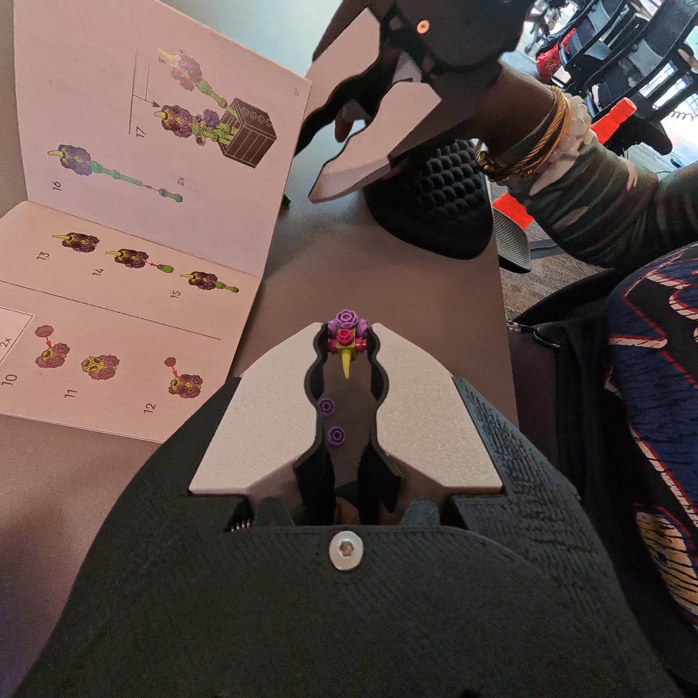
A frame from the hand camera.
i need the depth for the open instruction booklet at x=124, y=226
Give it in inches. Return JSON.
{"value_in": 6.3}
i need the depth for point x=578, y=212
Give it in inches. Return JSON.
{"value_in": 11.0}
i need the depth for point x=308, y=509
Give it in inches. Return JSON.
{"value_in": 5.5}
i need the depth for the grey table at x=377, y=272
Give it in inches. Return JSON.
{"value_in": 8.6}
